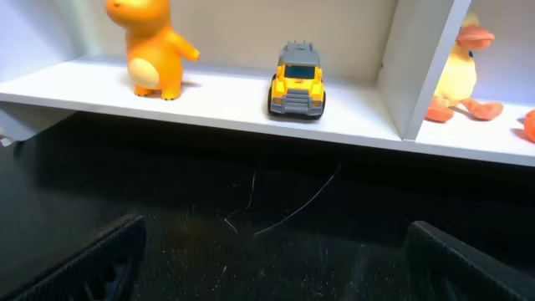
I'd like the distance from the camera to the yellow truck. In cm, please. 28.9 centimetres
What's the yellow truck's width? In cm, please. 5.4 centimetres
